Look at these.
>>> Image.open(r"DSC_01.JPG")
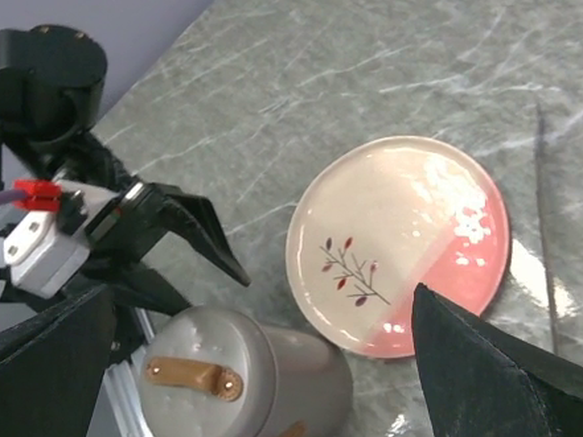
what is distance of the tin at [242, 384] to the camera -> 33.7cm
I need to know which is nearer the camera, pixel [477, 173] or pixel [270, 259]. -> pixel [477, 173]
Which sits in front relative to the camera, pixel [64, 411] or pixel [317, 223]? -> pixel [64, 411]
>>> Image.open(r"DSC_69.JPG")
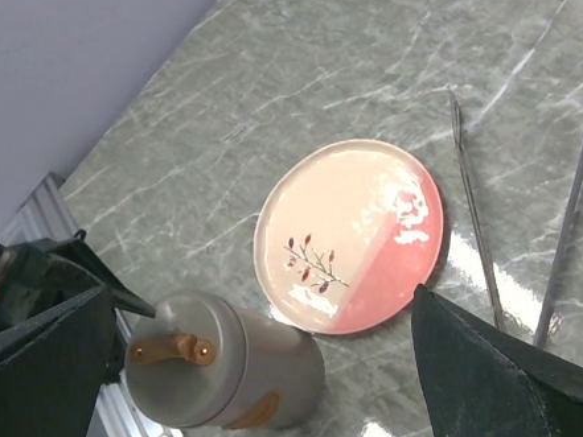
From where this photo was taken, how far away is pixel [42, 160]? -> 83.7cm
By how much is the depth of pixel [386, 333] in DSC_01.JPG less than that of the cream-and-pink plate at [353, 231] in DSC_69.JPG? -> 7.7cm
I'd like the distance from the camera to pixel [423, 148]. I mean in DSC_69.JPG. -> 54.1cm
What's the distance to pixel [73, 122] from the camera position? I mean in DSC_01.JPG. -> 34.5cm
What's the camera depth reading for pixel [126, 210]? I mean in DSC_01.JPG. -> 33.9cm
